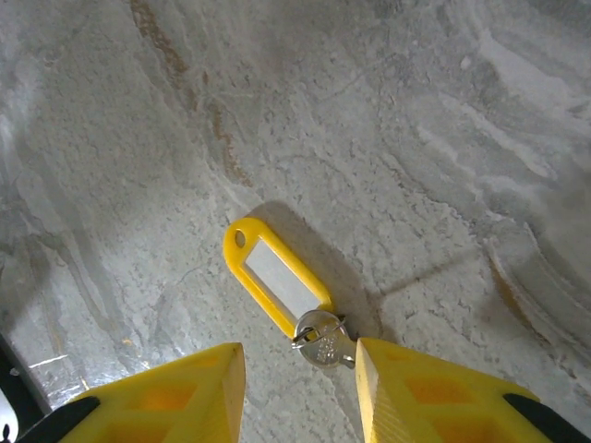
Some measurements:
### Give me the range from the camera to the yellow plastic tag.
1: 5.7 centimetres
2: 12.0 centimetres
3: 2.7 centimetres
2: 12.0 centimetres

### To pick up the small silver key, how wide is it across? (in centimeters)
1.8 centimetres

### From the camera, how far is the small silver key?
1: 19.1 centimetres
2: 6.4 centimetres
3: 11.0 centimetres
3: 11.0 centimetres

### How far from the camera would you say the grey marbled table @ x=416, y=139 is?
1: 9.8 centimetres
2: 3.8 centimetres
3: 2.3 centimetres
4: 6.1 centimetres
1: 9.8 centimetres

